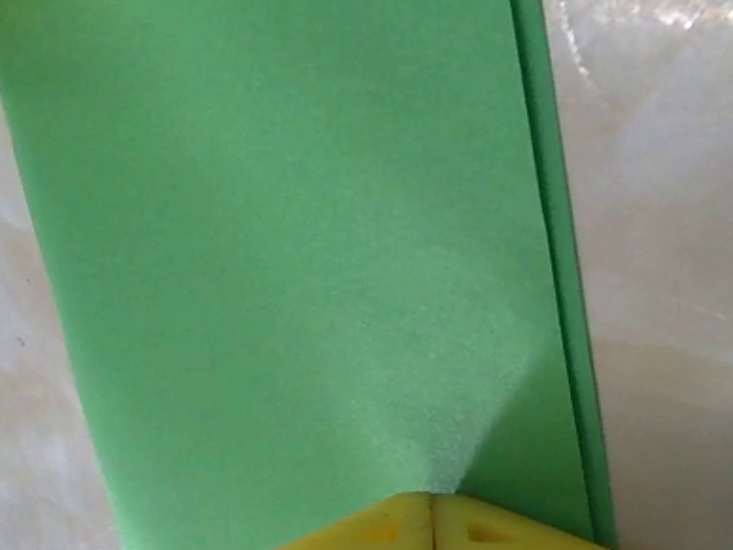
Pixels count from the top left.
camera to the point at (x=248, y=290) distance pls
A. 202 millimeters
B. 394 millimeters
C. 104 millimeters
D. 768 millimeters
C
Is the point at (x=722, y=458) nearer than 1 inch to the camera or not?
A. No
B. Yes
A
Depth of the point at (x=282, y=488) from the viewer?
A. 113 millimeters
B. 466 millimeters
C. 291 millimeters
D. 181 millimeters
A
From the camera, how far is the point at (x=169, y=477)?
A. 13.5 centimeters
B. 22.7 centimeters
A
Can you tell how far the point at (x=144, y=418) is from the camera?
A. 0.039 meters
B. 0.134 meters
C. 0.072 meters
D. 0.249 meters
B
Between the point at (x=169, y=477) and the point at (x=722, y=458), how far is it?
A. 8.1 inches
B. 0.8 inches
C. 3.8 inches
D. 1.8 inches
C
